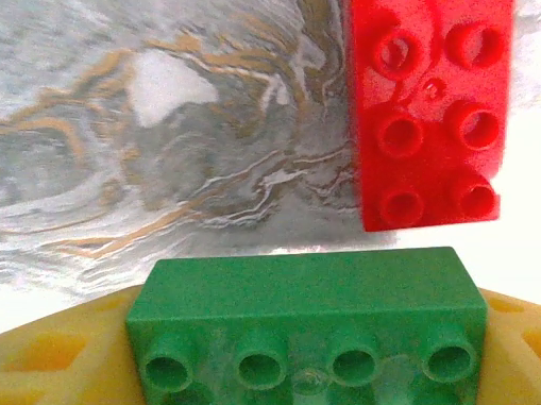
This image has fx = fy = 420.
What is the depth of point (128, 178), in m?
0.11
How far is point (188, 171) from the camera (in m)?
0.11
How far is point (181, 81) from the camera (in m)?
0.10
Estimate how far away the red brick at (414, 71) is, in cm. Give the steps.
Actual span ≈ 3.2 cm
Edge pixels: (352, 75), (510, 67)
Span in pixels = √((510 - 352)² + (75 - 67)²) = 158 px
Distance = focal length × actual span / span in pixels = 420 × 3.2 / 158 = 8.5 cm
